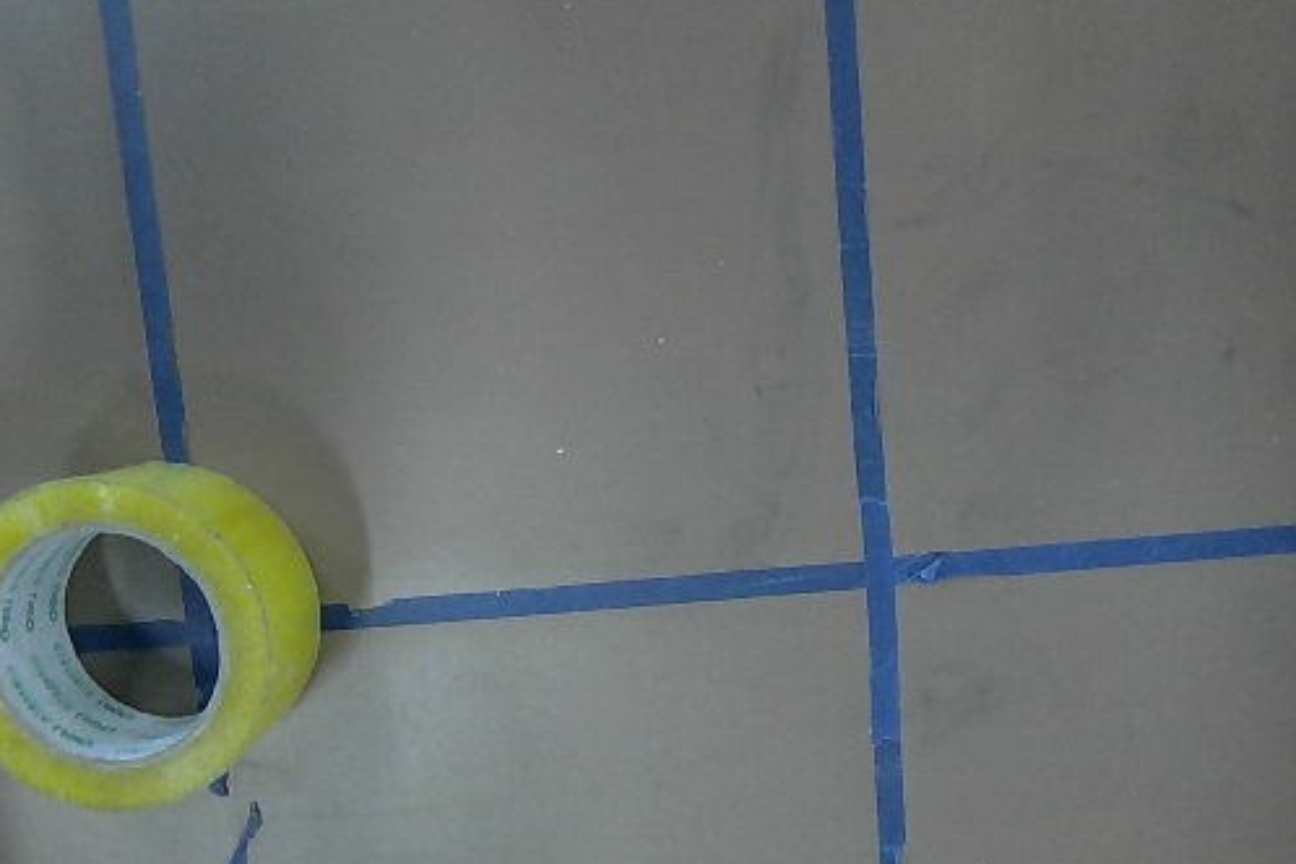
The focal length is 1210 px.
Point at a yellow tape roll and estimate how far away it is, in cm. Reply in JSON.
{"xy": [27, 701], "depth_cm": 41.0}
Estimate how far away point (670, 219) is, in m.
0.415
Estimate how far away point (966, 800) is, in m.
0.445
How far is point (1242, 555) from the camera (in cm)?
42.8
